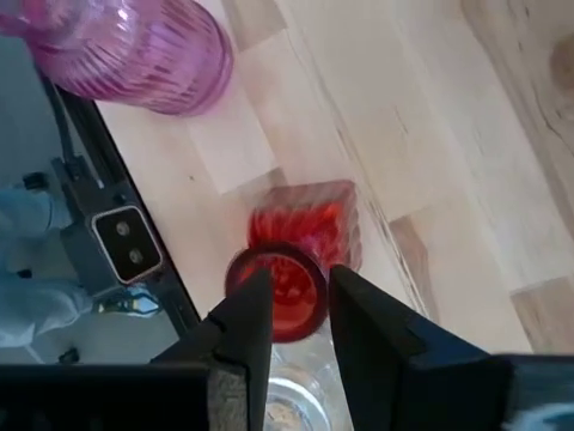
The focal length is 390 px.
<question>I want to know how far pixel 483,23 is from the camera.</question>
<answer>20.5 cm</answer>
<question>I want to know how far the red vase at 291,259 is from the camera.</question>
<answer>13.2 cm</answer>
<question>I want to know how far pixel 232,20 is from the camera.</question>
<answer>22.7 cm</answer>
<question>I want to know how far pixel 457,186 is from the camera.</question>
<answer>22.1 cm</answer>
<question>I want to know how far pixel 47,61 is from the camera.</question>
<answer>13.8 cm</answer>
<question>I want to know how far pixel 366,171 is from the camera.</question>
<answer>22.9 cm</answer>
<question>pixel 292,272 vs pixel 166,304, which is further away</question>
<answer>Pixel 166,304</answer>
<question>how far away is pixel 483,23 from the red vase at 291,259</question>
<answer>16.7 cm</answer>
